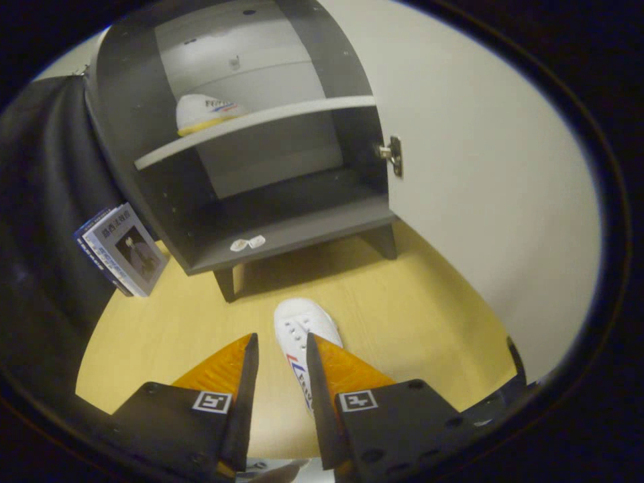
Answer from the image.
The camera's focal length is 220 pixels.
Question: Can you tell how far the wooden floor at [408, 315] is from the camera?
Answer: About 31.8 cm.

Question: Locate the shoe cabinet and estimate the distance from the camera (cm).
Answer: [253, 168], 52.7 cm

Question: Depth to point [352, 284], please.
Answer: About 39.4 cm.

